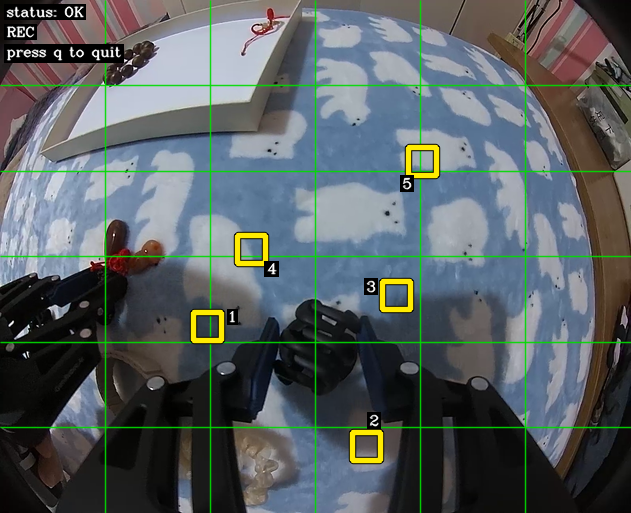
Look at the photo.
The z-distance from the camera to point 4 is 15.3 centimeters.
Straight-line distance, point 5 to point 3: 10.6 centimeters.
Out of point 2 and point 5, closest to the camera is point 2.
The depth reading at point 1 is 14.3 centimeters.
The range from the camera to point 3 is 15.0 centimeters.
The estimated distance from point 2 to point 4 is 16.0 centimeters.
